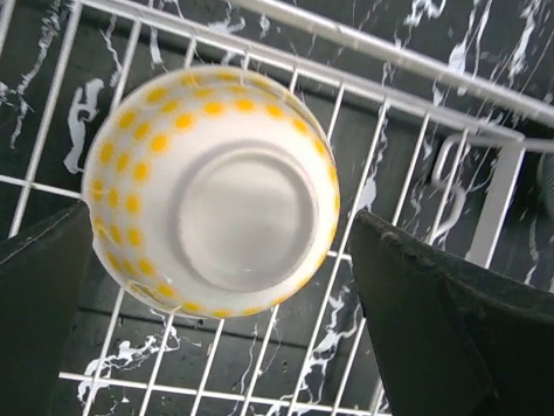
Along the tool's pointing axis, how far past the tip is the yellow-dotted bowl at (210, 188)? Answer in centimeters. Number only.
1.6
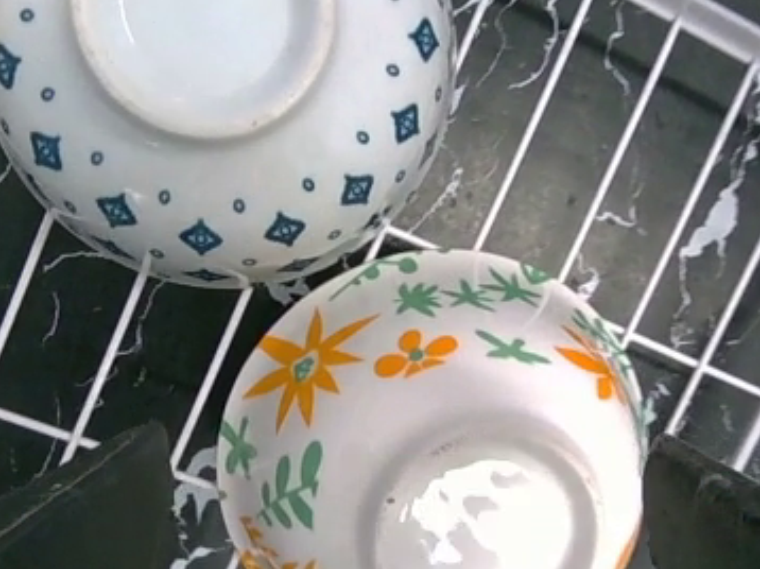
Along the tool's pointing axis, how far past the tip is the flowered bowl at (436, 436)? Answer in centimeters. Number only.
1.9
